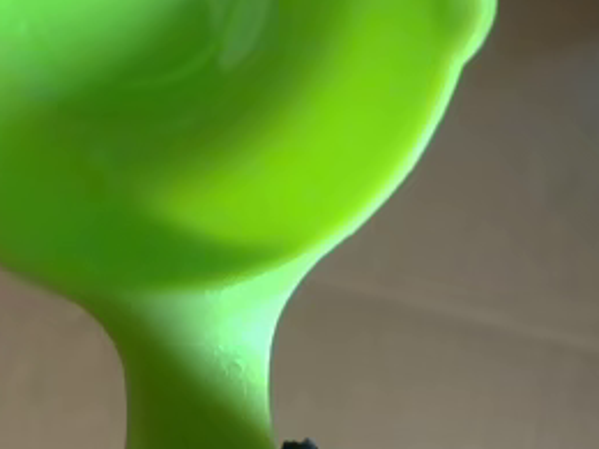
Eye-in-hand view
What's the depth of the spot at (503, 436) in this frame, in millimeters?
782 mm.
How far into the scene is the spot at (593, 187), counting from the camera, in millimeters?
803 mm.
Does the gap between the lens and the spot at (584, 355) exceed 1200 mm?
No.
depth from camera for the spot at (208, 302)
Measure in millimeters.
84 mm.
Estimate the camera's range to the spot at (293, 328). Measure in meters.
0.785 m.
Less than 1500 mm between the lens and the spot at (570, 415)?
Yes.
